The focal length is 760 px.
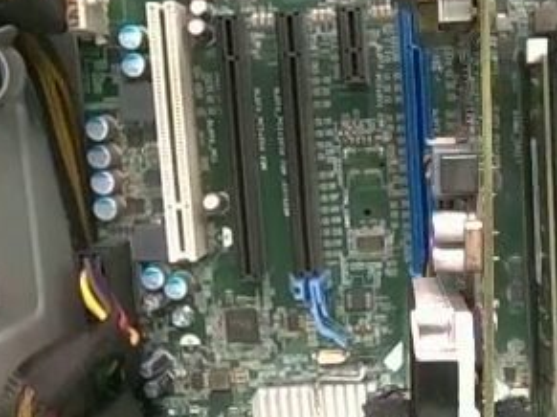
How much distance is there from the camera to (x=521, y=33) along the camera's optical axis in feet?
0.805

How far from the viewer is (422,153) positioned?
25.0 centimetres

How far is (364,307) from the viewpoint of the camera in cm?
26.4

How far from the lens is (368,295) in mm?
265

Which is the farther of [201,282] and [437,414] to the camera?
[201,282]

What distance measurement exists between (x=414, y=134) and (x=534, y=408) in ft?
0.350

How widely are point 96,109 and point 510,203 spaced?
5.78 inches

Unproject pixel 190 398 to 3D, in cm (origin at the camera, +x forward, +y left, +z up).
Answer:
(28.1, 3.1, -6.9)

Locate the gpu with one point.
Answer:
(445, 207)

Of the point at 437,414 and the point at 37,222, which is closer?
the point at 437,414

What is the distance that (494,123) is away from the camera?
24.8 cm

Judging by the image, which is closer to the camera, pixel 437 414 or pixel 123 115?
pixel 437 414

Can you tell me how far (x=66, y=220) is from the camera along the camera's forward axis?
0.273 m

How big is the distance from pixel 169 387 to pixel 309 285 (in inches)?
2.58

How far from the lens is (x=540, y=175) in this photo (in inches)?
9.69

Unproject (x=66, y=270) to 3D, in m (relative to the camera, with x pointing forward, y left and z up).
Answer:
(0.270, 0.071, -0.021)

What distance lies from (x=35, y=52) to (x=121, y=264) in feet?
0.243

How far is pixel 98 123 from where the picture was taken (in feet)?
0.873
